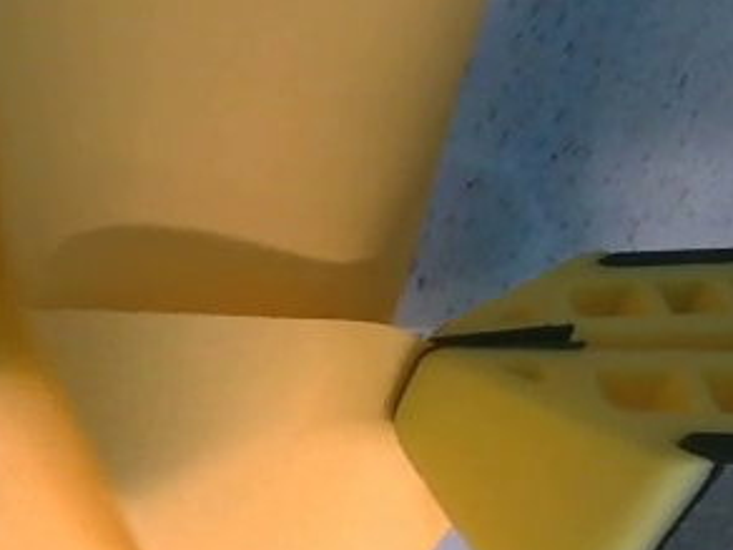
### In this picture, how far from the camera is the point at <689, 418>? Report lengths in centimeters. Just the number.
12.1

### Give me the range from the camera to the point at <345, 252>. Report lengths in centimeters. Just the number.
14.5

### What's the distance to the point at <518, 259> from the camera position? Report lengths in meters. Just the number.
0.202

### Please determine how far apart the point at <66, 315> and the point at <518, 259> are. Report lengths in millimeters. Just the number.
119

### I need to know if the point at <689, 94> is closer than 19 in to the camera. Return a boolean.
true

